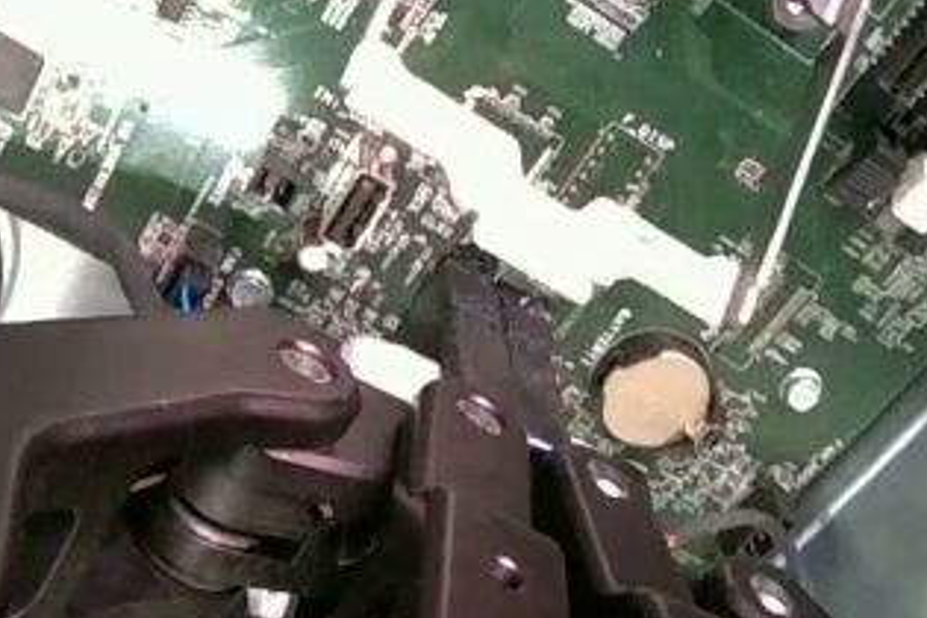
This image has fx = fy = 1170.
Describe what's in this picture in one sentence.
A dark robot gripper reaches over a green circuit board fitted with small components, a round coin cell and a long white strip-like part.
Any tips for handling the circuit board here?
Hold it by its edges and avoid pressing on the small components.
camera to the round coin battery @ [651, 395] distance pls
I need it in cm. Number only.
20.7
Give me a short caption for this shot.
Robot gripper over a green circuit board
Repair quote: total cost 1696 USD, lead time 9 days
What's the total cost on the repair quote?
1696 USD
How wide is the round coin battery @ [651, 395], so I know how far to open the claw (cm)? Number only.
2.1
